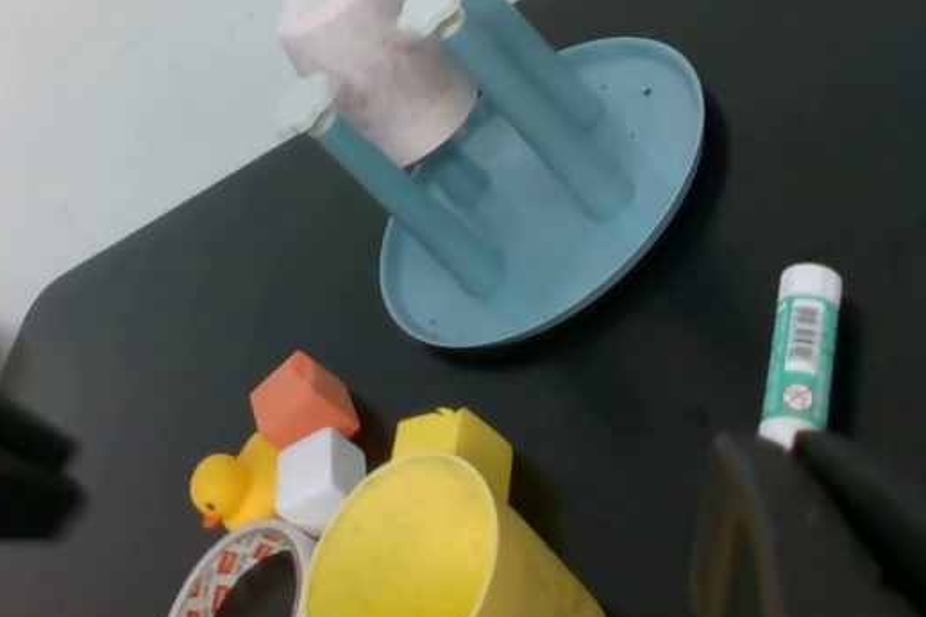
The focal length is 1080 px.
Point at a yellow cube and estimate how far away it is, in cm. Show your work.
Location: (454, 431)
Opposite edges: (400, 423), (511, 464)
Apparent span = sqrt((511 - 400)**2 + (464 - 423)**2) = 118 px
Actual span ~ 4.4 cm
Distance = focal length * actual span / apparent span = 1080 * 4.4 / 118 = 40.3 cm
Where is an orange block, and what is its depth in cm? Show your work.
Location: (301, 399)
Opposite edges: (252, 407), (347, 390)
Apparent span = sqrt((347 - 252)**2 + (407 - 390)**2) = 97 px
Actual span ~ 4.3 cm
Distance = focal length * actual span / apparent span = 1080 * 4.3 / 97 = 47.9 cm
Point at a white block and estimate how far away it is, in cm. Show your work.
Location: (324, 465)
Opposite edges: (282, 518), (343, 436)
Apparent span = sqrt((343 - 282)**2 + (518 - 436)**2) = 102 px
Actual span ~ 4.1 cm
Distance = focal length * actual span / apparent span = 1080 * 4.1 / 102 = 43.4 cm
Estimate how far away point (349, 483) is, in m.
0.437
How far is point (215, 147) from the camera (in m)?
0.726
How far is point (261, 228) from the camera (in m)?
0.652
